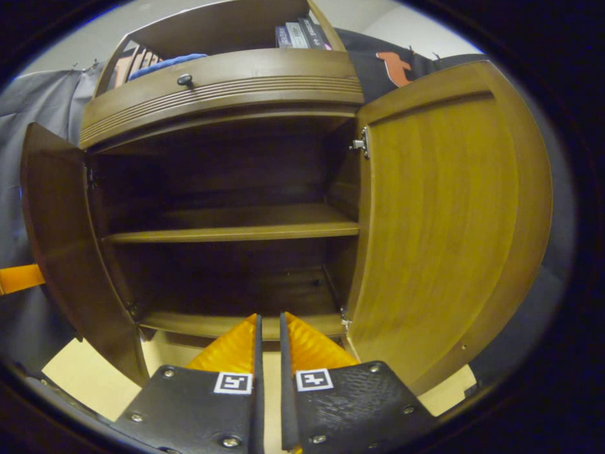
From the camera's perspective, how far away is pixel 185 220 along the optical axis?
0.404 m

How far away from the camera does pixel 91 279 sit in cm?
22.8

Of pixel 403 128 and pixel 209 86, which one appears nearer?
pixel 403 128

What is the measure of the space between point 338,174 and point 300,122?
15.6 cm

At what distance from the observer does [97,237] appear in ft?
0.858

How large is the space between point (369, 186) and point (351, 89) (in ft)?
0.586

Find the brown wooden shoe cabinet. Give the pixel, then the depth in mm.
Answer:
(232, 232), 315 mm

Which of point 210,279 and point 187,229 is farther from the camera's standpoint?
point 210,279

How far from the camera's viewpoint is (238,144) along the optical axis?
1.674 ft

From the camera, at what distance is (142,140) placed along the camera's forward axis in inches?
10.26

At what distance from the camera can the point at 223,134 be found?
1.249 ft

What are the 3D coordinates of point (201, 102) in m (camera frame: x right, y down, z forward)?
(-0.138, -0.213, 0.230)

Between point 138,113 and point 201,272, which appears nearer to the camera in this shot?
point 138,113

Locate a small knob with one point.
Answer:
(183,80)

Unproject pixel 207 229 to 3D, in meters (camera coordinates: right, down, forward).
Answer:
(-0.164, 0.004, 0.336)

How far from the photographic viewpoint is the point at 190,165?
1.660 ft

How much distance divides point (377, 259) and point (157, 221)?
1.534 feet

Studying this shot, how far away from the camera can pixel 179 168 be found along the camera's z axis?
0.507 meters

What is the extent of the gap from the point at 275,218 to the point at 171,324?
1.258 ft
